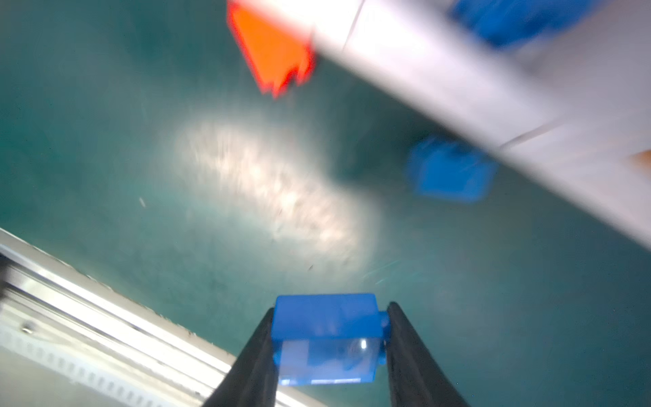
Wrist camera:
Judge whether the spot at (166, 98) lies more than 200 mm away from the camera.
no
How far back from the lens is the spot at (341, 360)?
81 mm
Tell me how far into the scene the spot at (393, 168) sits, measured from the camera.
156 mm
